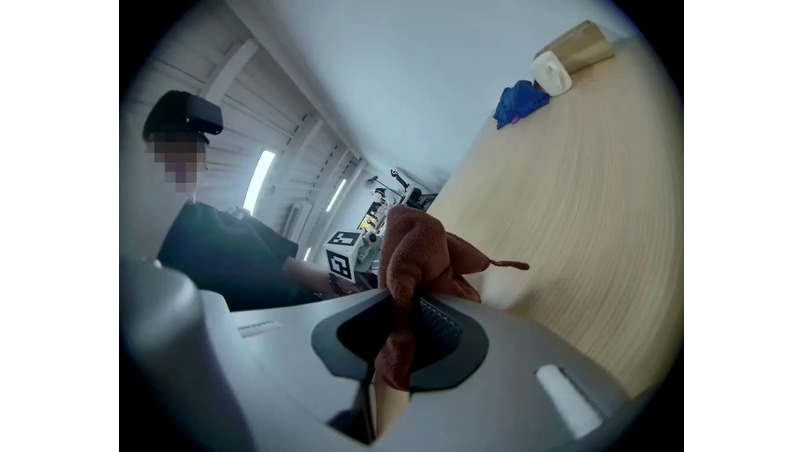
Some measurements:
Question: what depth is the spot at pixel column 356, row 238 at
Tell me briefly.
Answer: 23.6 centimeters.

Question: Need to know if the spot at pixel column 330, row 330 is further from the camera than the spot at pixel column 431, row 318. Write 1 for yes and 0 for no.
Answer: 0

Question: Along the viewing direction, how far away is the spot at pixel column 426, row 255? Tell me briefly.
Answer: Depth: 8.8 centimeters.

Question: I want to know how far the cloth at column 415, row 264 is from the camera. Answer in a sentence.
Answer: Its depth is about 8.5 centimeters.

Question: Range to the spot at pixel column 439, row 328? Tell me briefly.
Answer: 6.6 centimeters, roughly.

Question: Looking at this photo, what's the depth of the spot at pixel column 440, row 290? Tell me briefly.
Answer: Estimated at 9.5 centimeters.

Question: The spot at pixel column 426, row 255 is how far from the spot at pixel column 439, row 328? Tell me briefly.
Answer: Around 4.7 centimeters.

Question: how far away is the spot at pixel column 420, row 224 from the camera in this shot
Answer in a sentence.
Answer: It's about 9.1 centimeters away.

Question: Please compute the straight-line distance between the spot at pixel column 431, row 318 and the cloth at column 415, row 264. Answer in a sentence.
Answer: It comes to 3.7 centimeters.

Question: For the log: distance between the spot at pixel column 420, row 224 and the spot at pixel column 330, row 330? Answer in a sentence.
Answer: The distance is about 8.0 centimeters.

